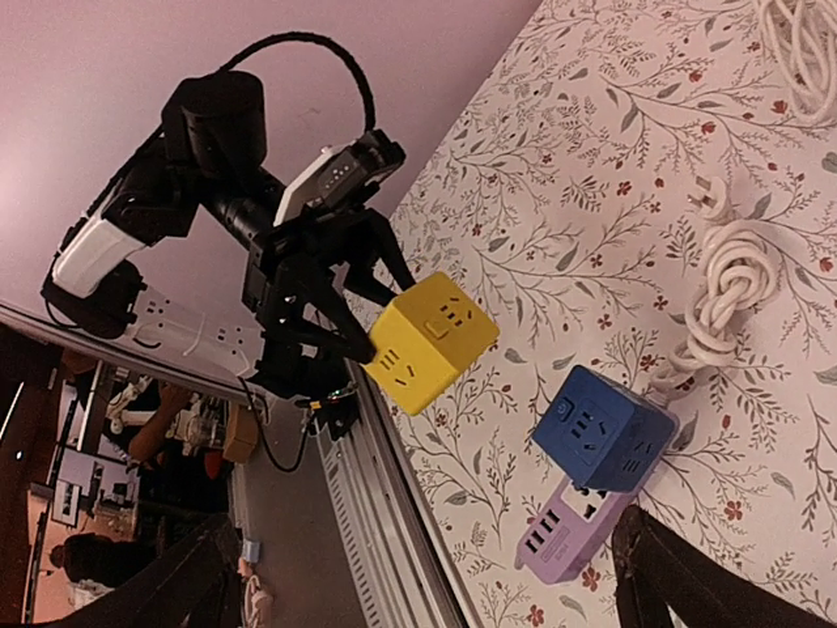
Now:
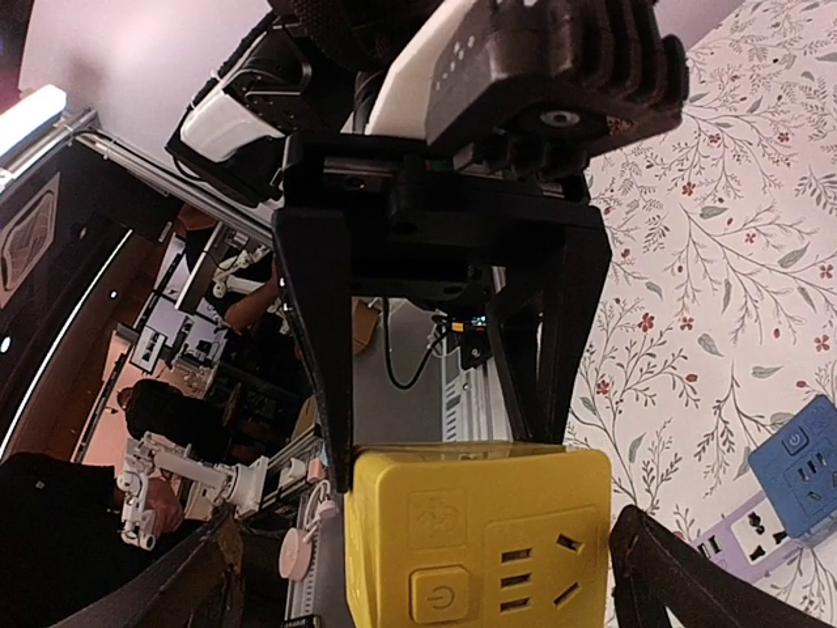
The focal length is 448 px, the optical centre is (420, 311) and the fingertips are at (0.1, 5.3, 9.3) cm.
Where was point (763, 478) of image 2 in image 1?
[547, 448]
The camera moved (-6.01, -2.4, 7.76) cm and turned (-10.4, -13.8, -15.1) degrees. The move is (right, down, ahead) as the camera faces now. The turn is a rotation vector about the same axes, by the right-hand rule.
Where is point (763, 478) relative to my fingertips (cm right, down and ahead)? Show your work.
In image 1: (547, 448)
Lens distortion: too large to triangulate
Depth by eye ≈ 17.9 cm
Right of the camera ≈ 18.4 cm
Down from the camera ≈ 8.9 cm
Offset = (right, down, depth) - fingertips = (18.4, 8.9, 17.9) - (0.1, 5.3, 9.3) = (18.3, 3.6, 8.6) cm
Would the fingertips close on that exact spot? no
